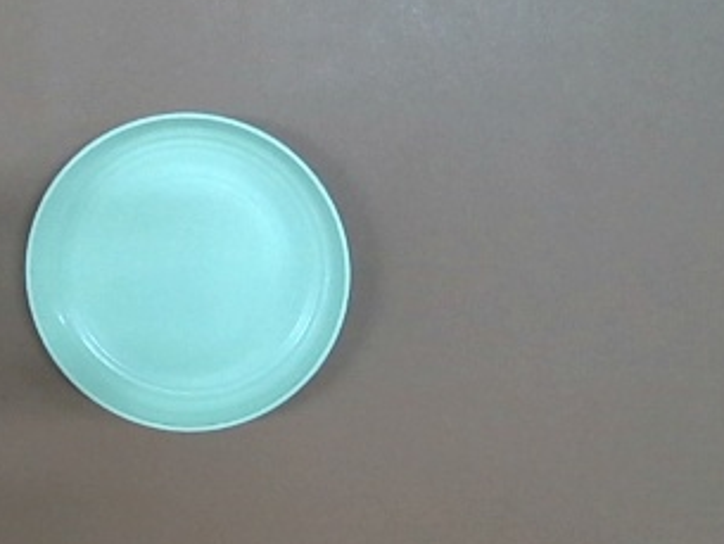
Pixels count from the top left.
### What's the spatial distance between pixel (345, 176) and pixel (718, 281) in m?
0.248 m.

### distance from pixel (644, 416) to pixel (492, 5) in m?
0.283 m.

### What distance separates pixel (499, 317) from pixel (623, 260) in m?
0.084 m.

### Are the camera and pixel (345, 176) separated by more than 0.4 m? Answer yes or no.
Yes.

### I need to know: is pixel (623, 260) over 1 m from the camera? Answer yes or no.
No.

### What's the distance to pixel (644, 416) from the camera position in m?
0.632 m.

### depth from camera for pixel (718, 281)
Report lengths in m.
0.620 m.

